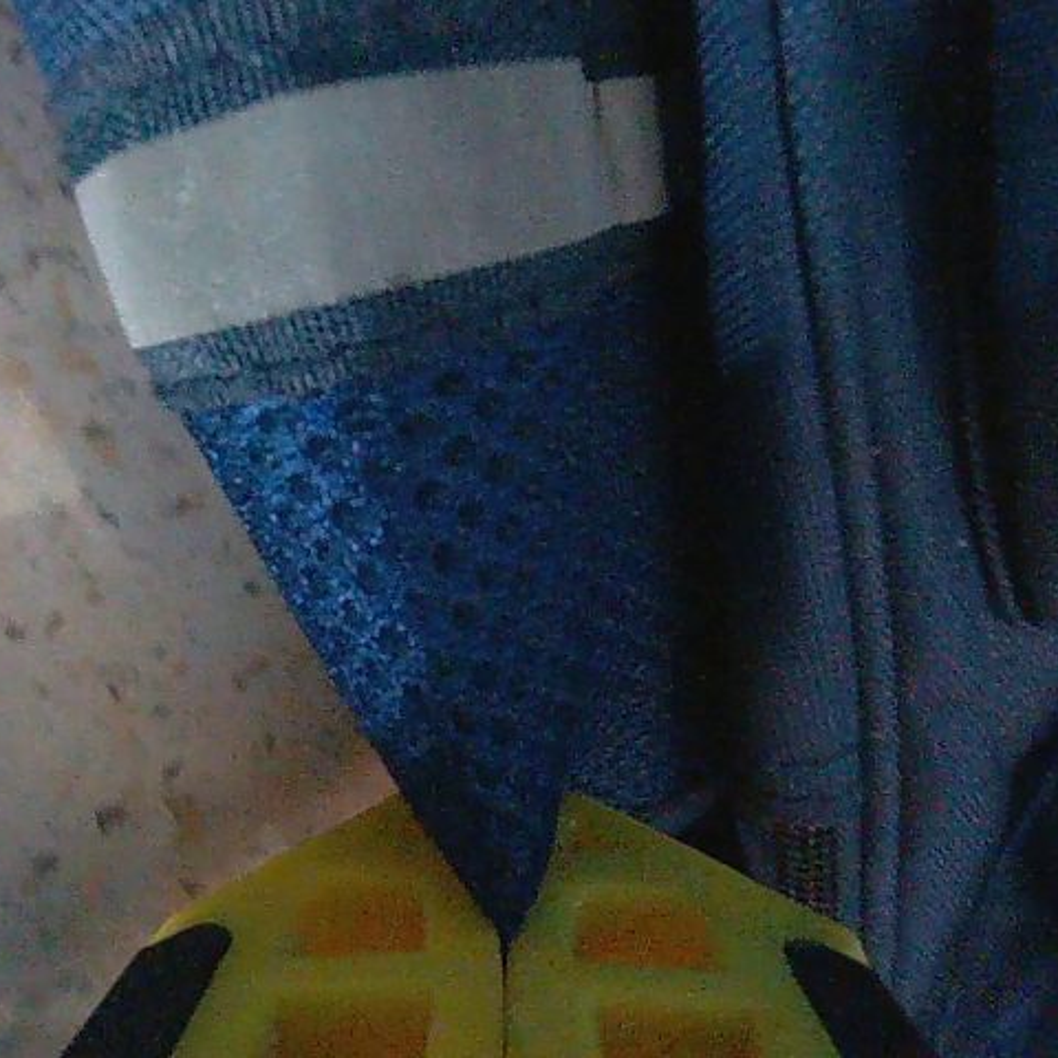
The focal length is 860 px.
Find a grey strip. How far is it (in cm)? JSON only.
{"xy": [329, 197], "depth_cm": 5.3}
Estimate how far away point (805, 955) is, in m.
0.06
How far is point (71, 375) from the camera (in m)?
0.07
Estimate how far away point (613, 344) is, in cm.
7.1
